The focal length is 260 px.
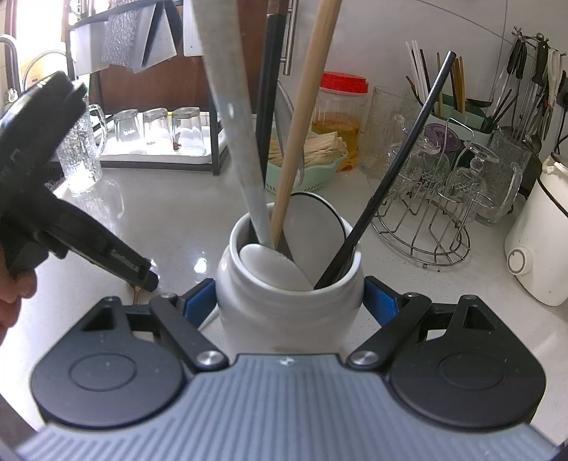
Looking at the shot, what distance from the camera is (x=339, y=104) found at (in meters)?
0.40

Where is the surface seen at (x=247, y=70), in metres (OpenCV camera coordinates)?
(-0.069, -0.255, 0.397)

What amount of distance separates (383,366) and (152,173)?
45.5 cm

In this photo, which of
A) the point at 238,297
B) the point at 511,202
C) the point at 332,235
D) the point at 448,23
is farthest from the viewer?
the point at 448,23

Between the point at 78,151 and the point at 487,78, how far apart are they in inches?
31.77

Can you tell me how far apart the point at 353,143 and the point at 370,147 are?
36 millimetres

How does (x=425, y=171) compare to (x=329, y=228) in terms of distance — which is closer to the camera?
(x=329, y=228)

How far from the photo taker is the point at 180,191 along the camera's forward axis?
37.4 cm

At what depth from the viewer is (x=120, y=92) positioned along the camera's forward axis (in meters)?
0.40

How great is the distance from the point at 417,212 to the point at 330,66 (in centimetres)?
30.9

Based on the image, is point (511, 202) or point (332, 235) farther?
point (511, 202)

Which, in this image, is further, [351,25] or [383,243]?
[351,25]

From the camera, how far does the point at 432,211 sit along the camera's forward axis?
0.38m

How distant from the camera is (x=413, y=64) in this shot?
342 millimetres

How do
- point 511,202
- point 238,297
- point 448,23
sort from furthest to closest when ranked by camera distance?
point 448,23 → point 511,202 → point 238,297

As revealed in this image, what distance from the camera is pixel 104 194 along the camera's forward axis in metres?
0.35

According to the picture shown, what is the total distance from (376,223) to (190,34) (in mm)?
381

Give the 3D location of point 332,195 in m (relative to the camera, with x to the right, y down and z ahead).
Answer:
(0.067, -0.035, 0.396)

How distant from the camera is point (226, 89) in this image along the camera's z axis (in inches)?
2.47

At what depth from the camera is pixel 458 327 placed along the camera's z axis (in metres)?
0.06

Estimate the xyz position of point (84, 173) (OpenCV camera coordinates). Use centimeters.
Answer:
(-35.6, -7.8, 35.2)

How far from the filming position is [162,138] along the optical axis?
17.43 inches

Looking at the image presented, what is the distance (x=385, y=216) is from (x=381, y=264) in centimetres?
9.4
